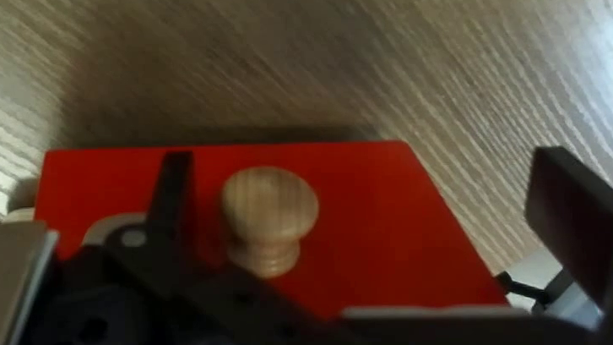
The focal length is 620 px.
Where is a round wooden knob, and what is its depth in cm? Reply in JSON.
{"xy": [271, 205], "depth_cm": 15.7}
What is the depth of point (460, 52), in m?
0.204
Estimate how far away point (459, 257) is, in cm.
16.3
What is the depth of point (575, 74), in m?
0.217
